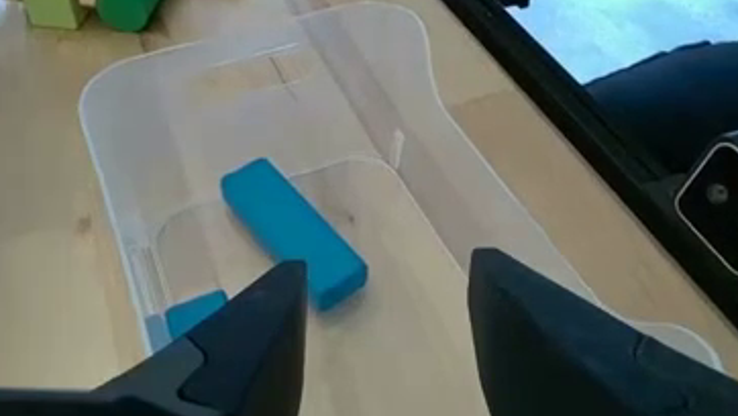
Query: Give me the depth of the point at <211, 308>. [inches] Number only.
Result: 10
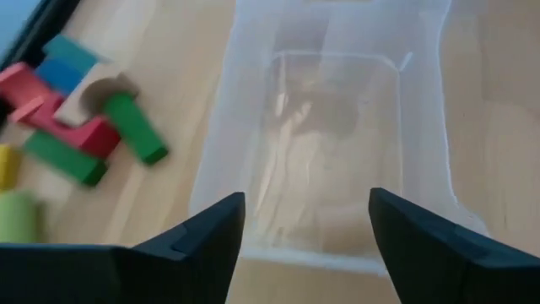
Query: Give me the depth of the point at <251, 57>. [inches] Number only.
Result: 10
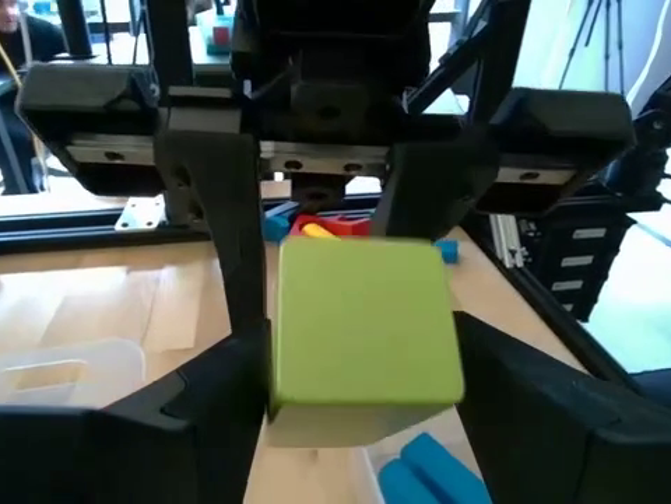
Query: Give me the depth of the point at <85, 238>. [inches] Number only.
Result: 21
